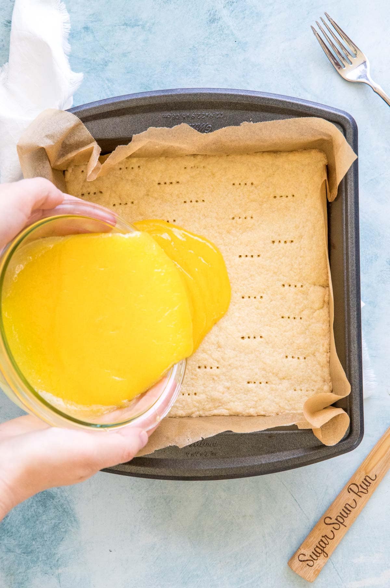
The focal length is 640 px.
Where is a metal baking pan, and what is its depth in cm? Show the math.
Position in the image: (341, 256)
Opposite edges: (220, 91), (285, 467)
Size in pixels = √((285 - 220)² + (467 - 91)²) = 382 px
True size ≈ 27.2 cm
Distance = focal length · true size / size in pixels = 640 · 27.2 / 382 = 45.6 cm
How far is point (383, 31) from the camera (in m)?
0.517
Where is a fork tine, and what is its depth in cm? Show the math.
Position in the image: (326, 50)
Opposite edges: (310, 25), (339, 69)
Size in pixels = √((339 - 310)² + (69 - 25)²) = 53 px
True size ≈ 4.2 cm
Distance = focal length · true size / size in pixels = 640 · 4.2 / 53 = 50.7 cm
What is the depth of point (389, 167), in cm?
51.6
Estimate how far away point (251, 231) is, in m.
0.480
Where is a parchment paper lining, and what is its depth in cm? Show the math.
Position in the image: (182, 139)
Opposite edges: (62, 111), (337, 440)
Size in pixels = √((337 - 62)² + (440 - 111)²) = 429 px
True size ≈ 30.6 cm
Distance = focal length · true size / size in pixels = 640 · 30.6 / 429 = 45.7 cm
